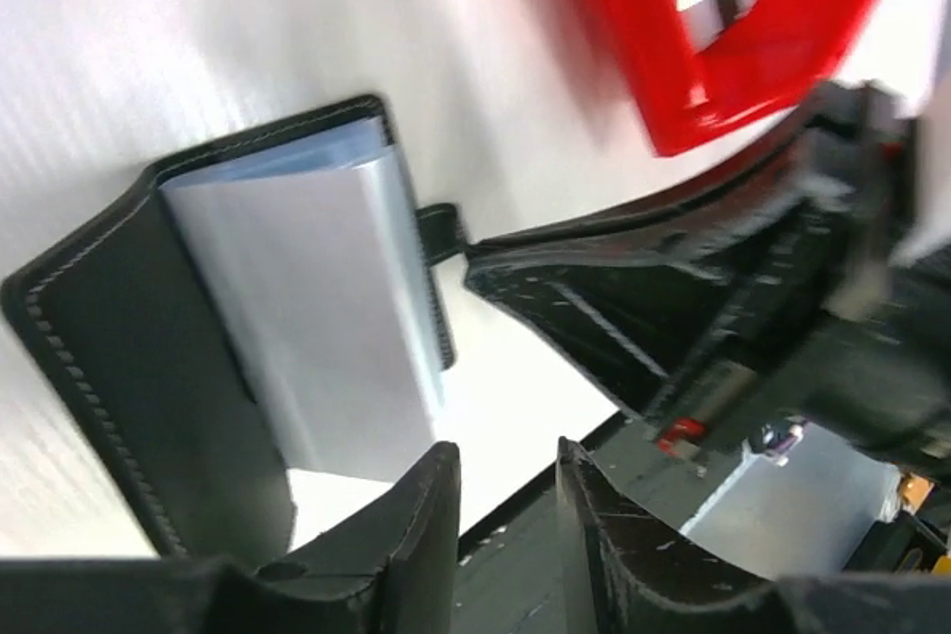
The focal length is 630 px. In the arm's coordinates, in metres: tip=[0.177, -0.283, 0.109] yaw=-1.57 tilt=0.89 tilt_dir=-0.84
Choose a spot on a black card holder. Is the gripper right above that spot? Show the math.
Black card holder: at (114, 315)
Going straight down, the gripper lands at: (412, 410)
Offset right in the image ≈ -0.067 m
Offset up in the image ≈ 0.038 m
Image right, in the arm's axes = (cos(yaw), sin(yaw)) = (cos(-1.57), sin(-1.57)) = (0.001, -1.000)
Image up, in the arm's axes = (-sin(yaw), cos(yaw)) = (1.000, 0.001)
Move = offset right · image right + offset up · image up = -0.067 · (0.001, -1.000) + 0.038 · (1.000, 0.001) = (0.038, 0.067) m
New position = tip + move = (0.177, -0.283) + (0.038, 0.067) = (0.215, -0.216) m
Length of the move = √(0.038² + 0.067²) = 0.077 m
Lined up (within 0.02 m)? 0.077 ≥ 0.02, so no
